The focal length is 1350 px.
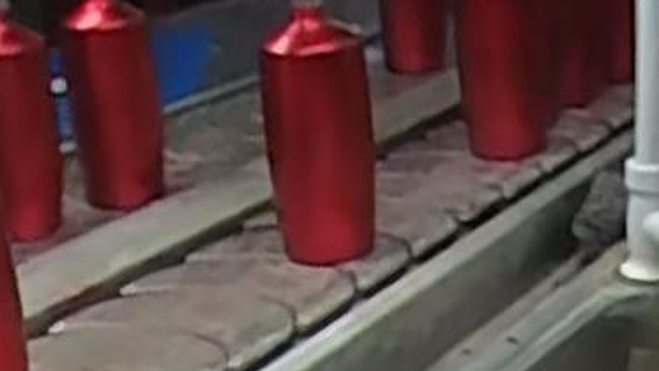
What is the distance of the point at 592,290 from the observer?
1.014 meters

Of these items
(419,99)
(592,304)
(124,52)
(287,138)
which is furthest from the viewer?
(419,99)

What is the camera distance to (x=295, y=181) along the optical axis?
114.6 centimetres

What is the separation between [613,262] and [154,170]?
0.529 meters

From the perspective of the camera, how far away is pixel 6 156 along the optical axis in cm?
126.2

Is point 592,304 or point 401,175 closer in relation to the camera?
point 592,304

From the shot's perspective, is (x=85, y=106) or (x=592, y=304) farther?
(x=85, y=106)

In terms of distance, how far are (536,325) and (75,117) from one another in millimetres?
581

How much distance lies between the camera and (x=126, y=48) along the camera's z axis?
126.3 cm

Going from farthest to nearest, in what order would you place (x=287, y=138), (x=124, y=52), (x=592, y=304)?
1. (x=124, y=52)
2. (x=287, y=138)
3. (x=592, y=304)

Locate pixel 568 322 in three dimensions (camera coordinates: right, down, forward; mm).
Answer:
(172, 99, 971)

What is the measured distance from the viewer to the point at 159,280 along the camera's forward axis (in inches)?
41.56

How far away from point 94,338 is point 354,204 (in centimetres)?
27.3

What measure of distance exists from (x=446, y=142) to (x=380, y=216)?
208 millimetres

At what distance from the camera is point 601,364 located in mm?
986

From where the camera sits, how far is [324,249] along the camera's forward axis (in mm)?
1189

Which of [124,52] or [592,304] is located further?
[124,52]

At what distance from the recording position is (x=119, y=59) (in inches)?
50.04

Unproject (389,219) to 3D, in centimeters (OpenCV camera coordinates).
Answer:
(5.1, 2.9, 114.3)

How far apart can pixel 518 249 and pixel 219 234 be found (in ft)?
0.806

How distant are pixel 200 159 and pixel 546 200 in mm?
477

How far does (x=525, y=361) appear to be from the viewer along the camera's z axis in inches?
37.89

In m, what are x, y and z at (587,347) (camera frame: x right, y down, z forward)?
(0.187, 0.117, 0.975)
